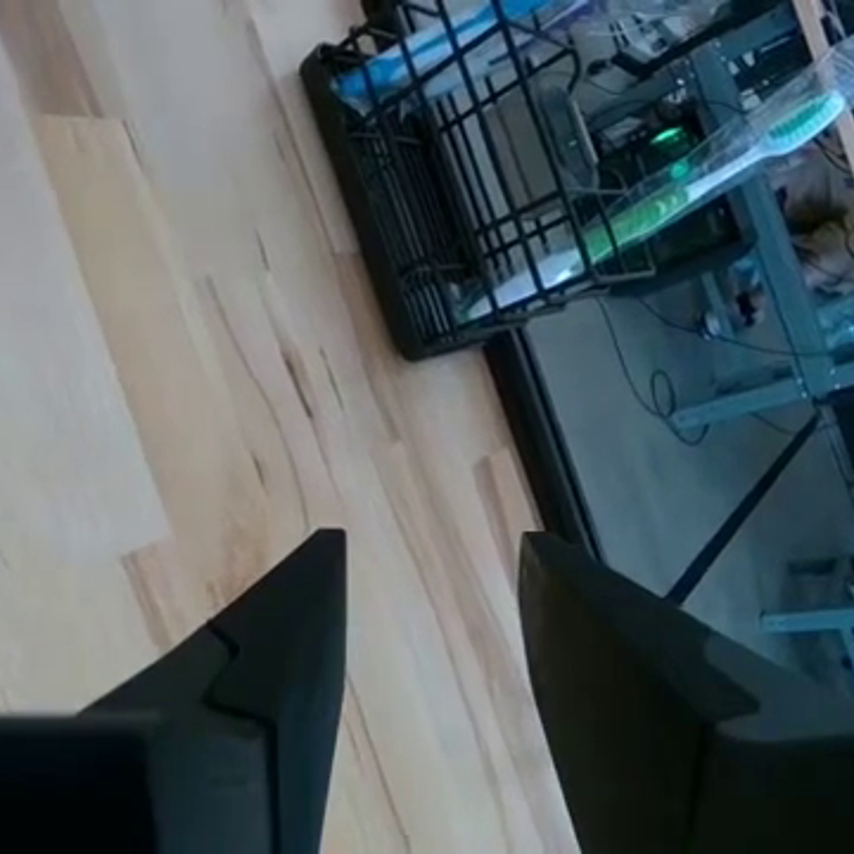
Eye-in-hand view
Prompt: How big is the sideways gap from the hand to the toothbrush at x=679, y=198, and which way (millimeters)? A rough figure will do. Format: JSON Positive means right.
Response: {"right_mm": 129}

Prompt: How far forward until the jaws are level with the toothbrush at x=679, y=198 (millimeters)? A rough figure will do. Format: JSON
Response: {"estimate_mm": 258}

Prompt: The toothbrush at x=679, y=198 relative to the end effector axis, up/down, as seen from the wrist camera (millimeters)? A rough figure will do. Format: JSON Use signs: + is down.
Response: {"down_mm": -32}

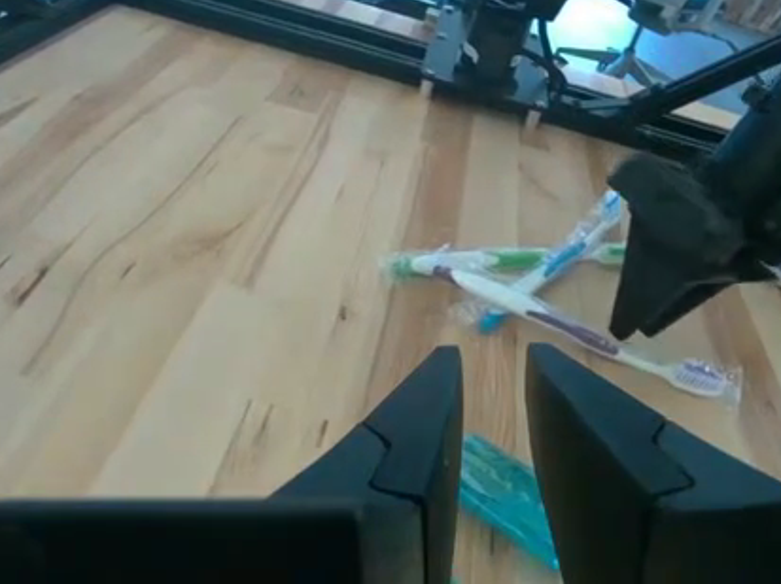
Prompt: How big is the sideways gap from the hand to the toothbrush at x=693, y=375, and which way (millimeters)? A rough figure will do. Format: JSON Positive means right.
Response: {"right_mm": 143}

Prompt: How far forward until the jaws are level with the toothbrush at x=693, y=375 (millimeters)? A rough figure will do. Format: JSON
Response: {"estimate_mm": 232}

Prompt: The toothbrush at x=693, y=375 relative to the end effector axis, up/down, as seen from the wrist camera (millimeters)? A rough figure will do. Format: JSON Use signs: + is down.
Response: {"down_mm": 146}

